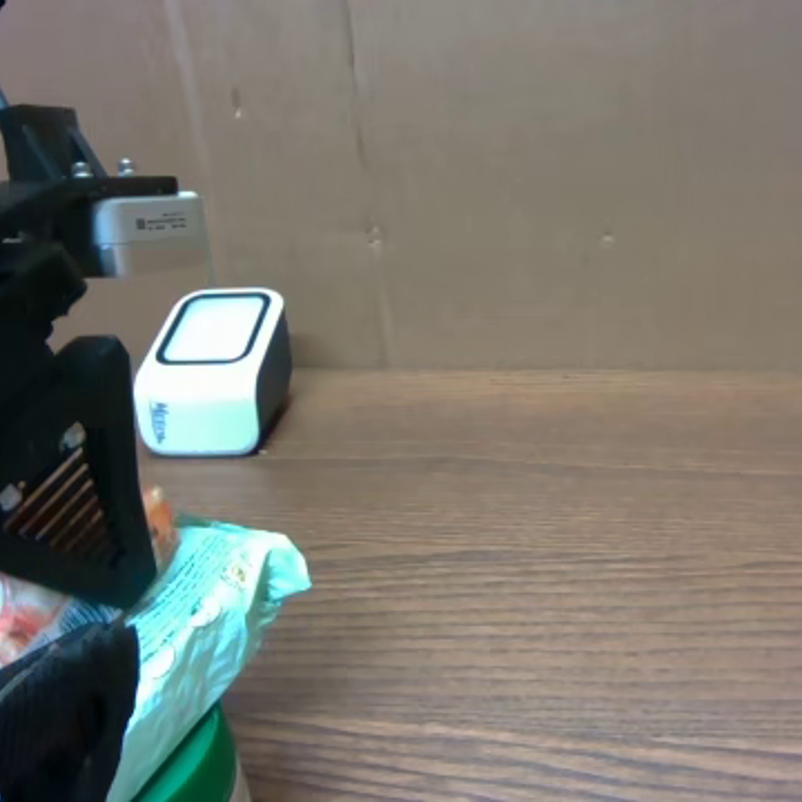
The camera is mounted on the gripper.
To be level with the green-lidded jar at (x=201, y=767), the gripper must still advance 6.8 centimetres.
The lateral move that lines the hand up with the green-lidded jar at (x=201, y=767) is 7.9 centimetres left.
